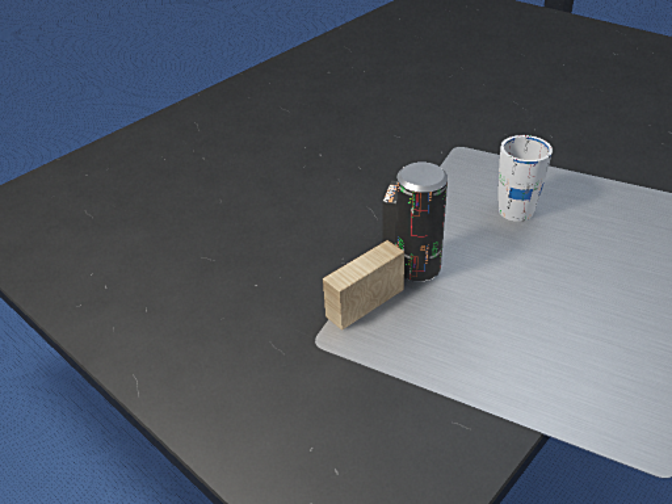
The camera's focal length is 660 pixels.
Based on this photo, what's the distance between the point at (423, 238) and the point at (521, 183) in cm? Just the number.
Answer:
16.6
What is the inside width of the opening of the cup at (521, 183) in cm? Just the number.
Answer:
5.3
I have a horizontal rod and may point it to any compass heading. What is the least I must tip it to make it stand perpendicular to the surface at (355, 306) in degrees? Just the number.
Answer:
0
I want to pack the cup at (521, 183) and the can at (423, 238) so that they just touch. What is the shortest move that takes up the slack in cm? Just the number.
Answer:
11.6
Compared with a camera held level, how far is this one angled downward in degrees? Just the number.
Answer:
40
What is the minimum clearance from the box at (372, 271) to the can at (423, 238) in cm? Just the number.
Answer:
1.2
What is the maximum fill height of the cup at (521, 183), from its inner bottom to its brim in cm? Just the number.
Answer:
9.2
